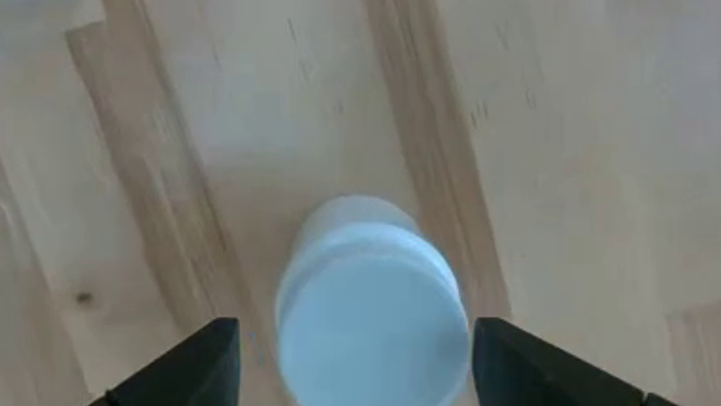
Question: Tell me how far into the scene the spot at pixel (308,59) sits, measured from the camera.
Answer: Looks like 174 millimeters.

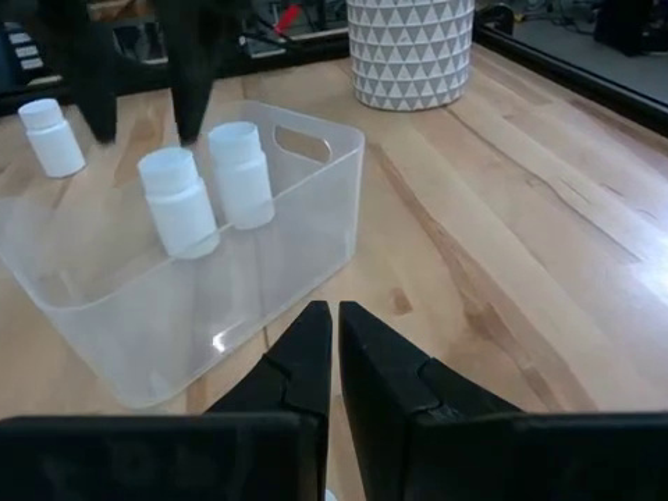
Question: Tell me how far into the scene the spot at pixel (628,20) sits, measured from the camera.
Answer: Looks like 3204 millimeters.

